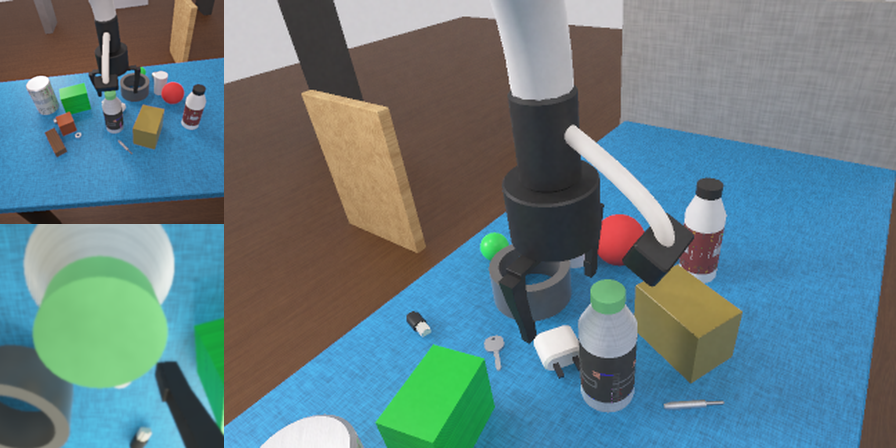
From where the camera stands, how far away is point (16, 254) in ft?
0.592

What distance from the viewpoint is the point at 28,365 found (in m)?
0.209

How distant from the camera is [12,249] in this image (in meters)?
0.178

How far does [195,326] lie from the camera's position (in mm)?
221
